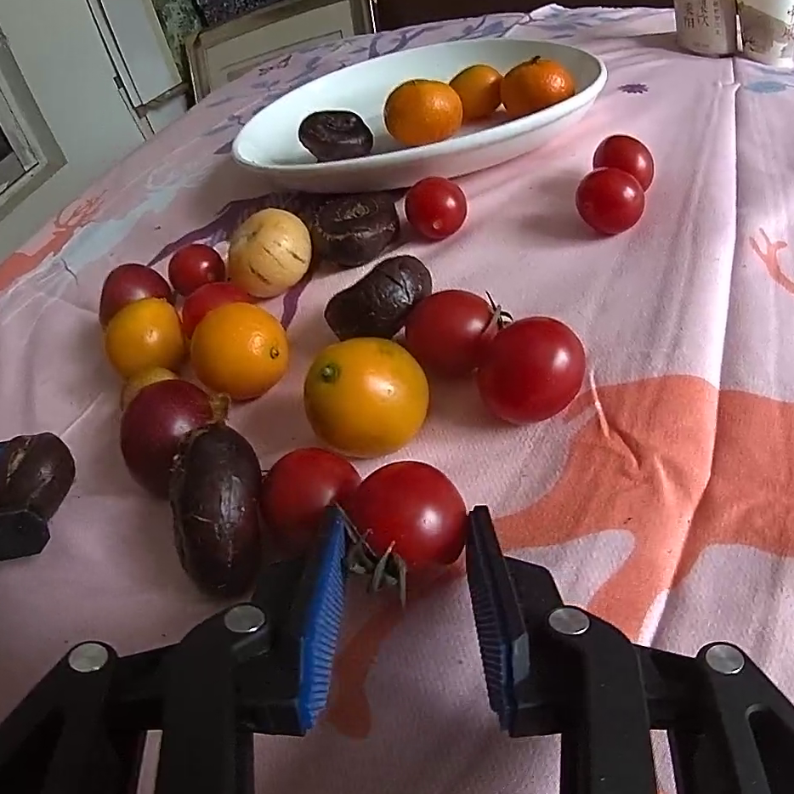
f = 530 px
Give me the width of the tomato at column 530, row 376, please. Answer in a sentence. I'd say 2.9 centimetres.
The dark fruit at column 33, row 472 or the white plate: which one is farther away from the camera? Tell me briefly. Probably the white plate.
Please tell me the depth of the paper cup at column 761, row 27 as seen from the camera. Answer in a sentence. It's roughly 31.2 centimetres from the lens.
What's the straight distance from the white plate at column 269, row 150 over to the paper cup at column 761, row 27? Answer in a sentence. They're about 45.5 centimetres apart.
